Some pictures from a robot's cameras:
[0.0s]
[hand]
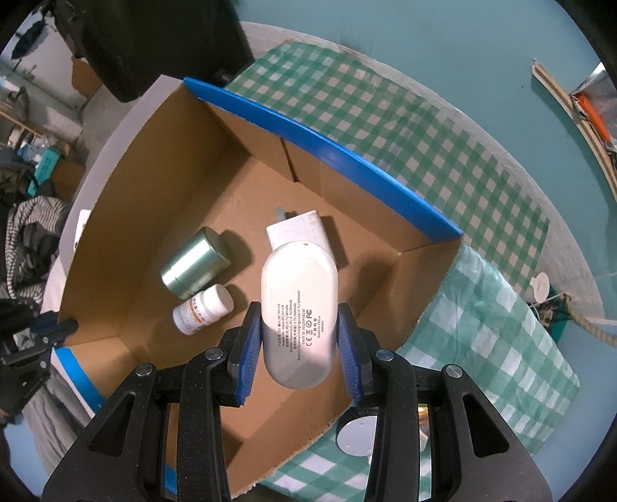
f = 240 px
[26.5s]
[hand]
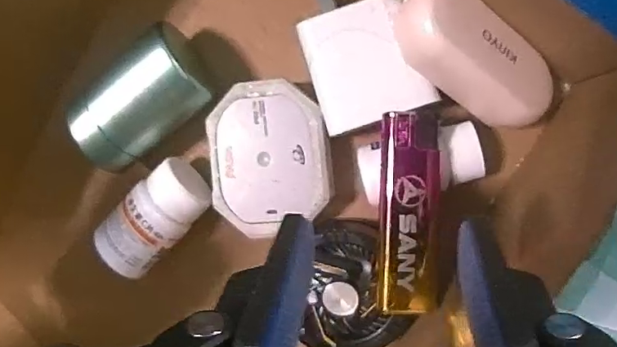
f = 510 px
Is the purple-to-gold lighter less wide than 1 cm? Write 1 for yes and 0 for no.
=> 0
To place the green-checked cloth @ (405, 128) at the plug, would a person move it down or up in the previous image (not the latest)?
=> down
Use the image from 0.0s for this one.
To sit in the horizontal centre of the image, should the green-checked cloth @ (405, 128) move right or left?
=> left
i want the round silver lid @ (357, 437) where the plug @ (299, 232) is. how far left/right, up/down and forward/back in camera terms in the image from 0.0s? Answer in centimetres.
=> 5.6 cm to the left, 19.4 cm up and 2.7 cm forward
